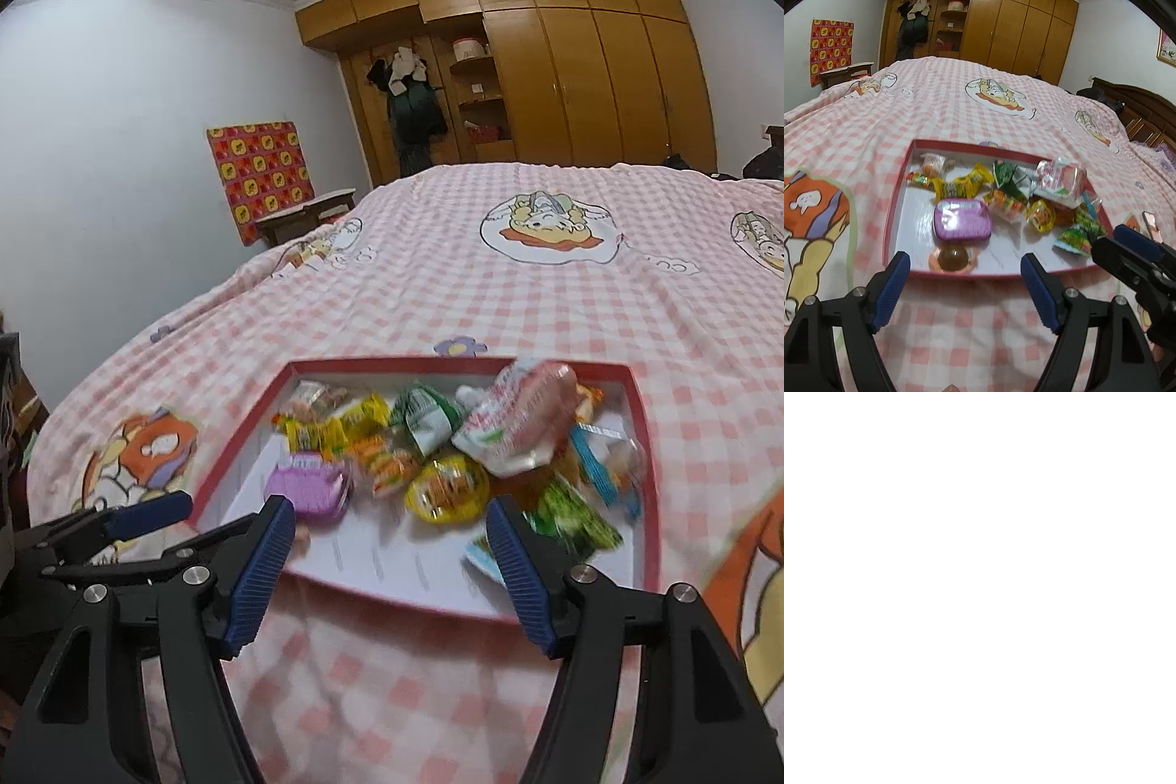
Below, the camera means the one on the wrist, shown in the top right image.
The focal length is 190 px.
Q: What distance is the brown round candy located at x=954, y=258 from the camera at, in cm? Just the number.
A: 15.6
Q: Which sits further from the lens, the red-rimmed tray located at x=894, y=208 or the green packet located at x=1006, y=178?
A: green packet
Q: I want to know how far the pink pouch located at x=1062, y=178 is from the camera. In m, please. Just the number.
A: 0.221
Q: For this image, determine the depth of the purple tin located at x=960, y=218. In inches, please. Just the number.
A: 7.0
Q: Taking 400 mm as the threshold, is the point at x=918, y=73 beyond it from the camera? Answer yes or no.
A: Yes
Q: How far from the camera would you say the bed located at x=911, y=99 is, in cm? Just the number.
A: 43.4
